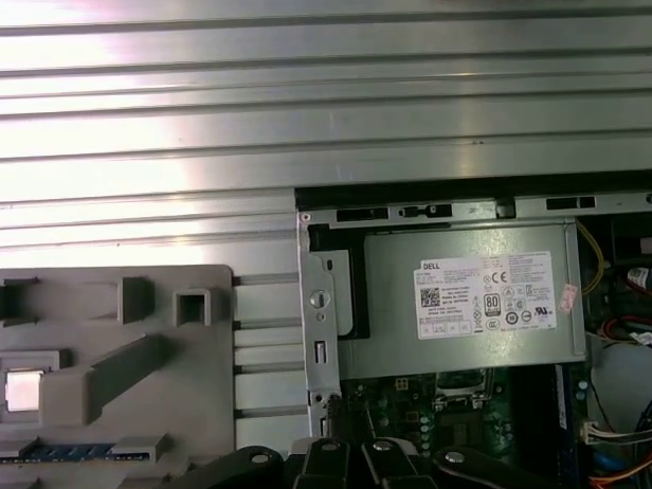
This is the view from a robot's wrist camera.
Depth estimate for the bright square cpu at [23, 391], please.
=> The range from the camera to the bright square cpu at [23, 391] is 34.5 cm.
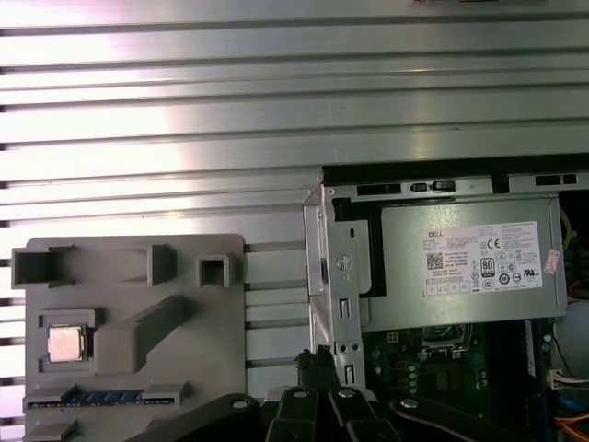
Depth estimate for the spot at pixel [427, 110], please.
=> The range from the camera to the spot at pixel [427, 110] is 39.3 cm.
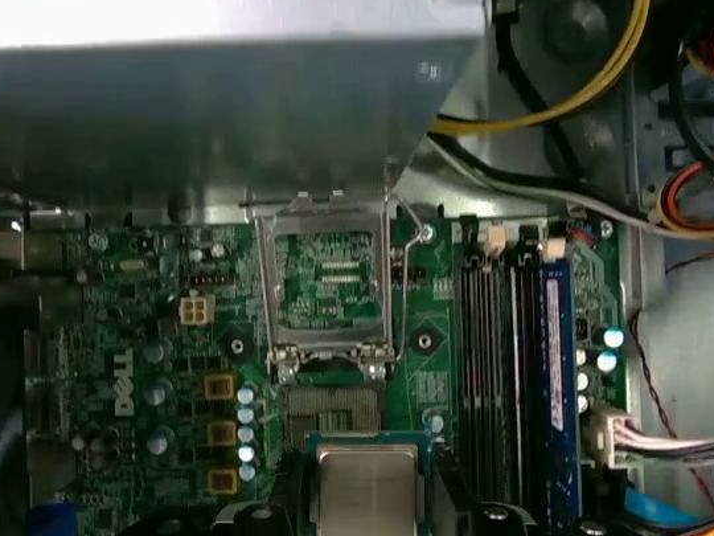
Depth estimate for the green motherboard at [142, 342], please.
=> The range from the camera to the green motherboard at [142, 342] is 20.8 cm.
